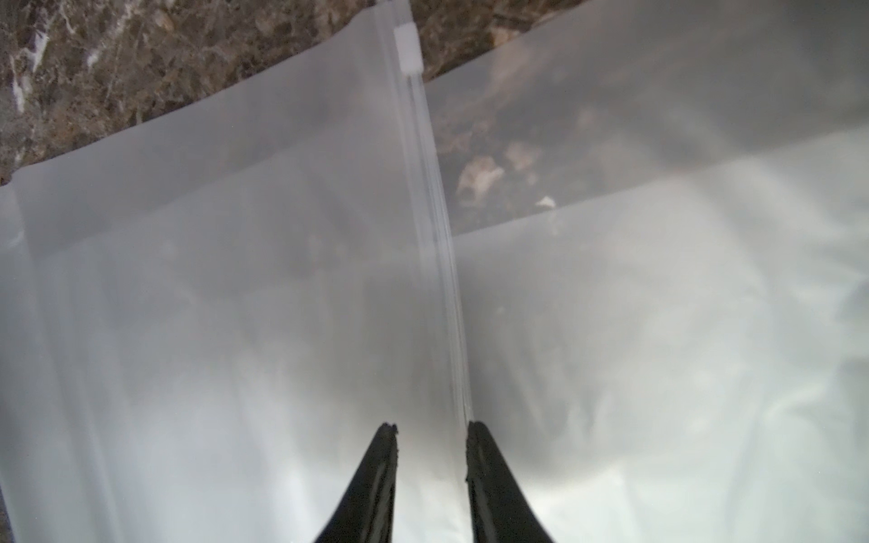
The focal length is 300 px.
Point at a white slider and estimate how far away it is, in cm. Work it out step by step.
Pixel: (408, 49)
Edges: (404, 24), (413, 75)
Size in pixels = sqrt((413 - 404)**2 + (75 - 24)**2) = 52 px
True size ~ 1.7 cm
Depth = focal length * true size / size in pixels = 300 * 1.7 / 52 = 9.8 cm
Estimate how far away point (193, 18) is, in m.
0.13
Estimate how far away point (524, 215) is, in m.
0.10
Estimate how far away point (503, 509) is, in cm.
6.3
